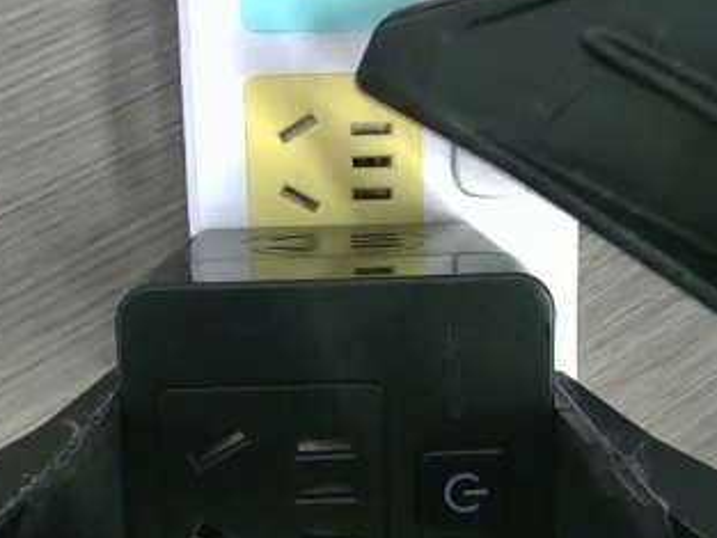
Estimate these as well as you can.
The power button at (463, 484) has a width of 1 cm.
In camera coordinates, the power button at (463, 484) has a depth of 12 cm.
